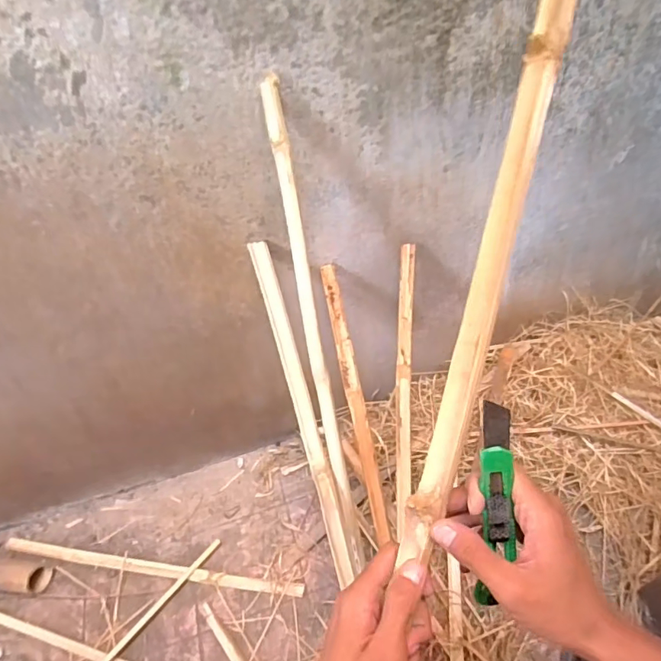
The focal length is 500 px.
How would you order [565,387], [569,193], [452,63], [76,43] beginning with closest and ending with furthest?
1. [76,43]
2. [452,63]
3. [569,193]
4. [565,387]

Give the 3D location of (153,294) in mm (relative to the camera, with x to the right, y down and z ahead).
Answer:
(-261, -49, 837)

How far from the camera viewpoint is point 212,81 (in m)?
0.652

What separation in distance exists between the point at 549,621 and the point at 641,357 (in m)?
0.926

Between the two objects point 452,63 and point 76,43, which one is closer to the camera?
point 76,43

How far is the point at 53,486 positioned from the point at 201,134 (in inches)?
30.77

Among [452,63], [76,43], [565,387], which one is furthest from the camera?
[565,387]

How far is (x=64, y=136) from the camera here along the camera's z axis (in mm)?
658

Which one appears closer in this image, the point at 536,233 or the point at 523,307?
the point at 536,233

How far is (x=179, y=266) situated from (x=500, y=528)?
630 mm

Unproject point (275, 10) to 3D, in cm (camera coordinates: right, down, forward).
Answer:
(-5.2, -34.8, 61.5)

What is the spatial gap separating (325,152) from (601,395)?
28.66 inches

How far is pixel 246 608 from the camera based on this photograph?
92.5 cm

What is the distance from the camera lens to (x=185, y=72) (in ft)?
2.098

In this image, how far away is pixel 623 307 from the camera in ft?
3.494

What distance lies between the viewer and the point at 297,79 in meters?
0.667

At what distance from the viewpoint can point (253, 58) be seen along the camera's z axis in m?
0.645

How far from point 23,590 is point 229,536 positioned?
0.377m

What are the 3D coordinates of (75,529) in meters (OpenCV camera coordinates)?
(-0.512, 0.416, 1.096)

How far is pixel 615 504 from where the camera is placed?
879 mm

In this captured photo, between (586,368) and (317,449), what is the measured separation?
611mm

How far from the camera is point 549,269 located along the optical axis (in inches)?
38.89

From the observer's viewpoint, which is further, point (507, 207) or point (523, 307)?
point (523, 307)
